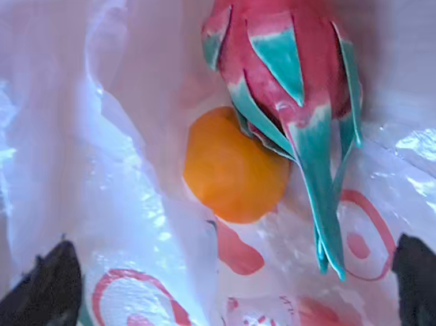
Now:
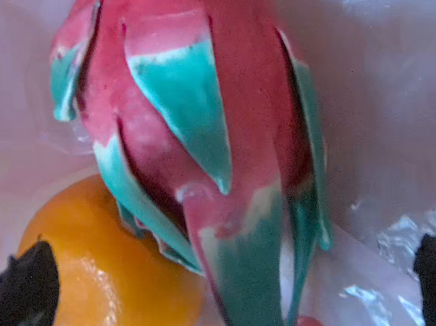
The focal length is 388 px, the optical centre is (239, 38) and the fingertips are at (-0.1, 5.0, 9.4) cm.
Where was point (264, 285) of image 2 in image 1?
[322, 154]
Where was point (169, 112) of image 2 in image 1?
[271, 65]
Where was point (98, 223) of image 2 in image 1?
[228, 129]
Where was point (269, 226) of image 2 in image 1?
[323, 124]
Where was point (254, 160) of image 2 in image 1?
[316, 91]
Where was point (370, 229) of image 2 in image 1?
[391, 142]
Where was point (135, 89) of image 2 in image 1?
[253, 54]
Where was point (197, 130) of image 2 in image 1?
[286, 75]
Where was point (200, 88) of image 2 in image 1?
[287, 53]
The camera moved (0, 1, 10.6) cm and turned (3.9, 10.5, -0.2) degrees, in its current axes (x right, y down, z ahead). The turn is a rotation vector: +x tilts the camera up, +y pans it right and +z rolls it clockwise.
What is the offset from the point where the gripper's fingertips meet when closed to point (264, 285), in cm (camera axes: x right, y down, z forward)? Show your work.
Same point in image 1: (322, 154)
Lens distortion: small
With the camera's turn undone = (322, 154) rotated by (-3.9, -10.5, 0.2) degrees = (250, 181)
Disparity in y = 181 − 285 = -104 px
Pixels from centre = 181 − 38 = 143 px
Depth = (focal length × move down − pixels from centre × move ahead) / disparity = (388 × 1 − 143 × 10.6) / (-104) = (388 − 1515.8) / (-104) = -1127.8 / (-104) = 10.8 cm
Right of the camera ≈ 0.7 cm
Down from the camera ≈ 6.4 cm
Offset = (right, down, depth) − fingertips = (0.7, 6.4, 10.8) − (-0.1, 5.0, 9.4) = (0.8, 1.4, 1.4) cm
If I closed now, would that point be between the fingertips? no
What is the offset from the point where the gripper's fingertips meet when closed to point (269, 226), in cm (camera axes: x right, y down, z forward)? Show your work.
Same point in image 1: (323, 124)
Lens distortion: small
With the camera's turn undone = (323, 124) rotated by (-3.9, -10.5, 0.2) degrees = (251, 150)
Disparity in y = 150 − 226 = -76 px
Pixels from centre = 150 − 38 = 112 px
Depth = (focal length × move down − pixels from centre × move ahead) / disparity = (388 × 1 − 112 × 10.6) / (-76) = (388 − 1187.2) / (-76) = -799.2 / (-76) = 10.5 cm
Right of the camera ≈ 0.8 cm
Down from the camera ≈ 4.8 cm
Offset = (right, down, depth) − fingertips = (0.8, 4.8, 10.5) − (-0.1, 5.0, 9.4) = (0.9, -0.2, 1.1) cm
If I closed now, would that point be between the fingertips? maybe
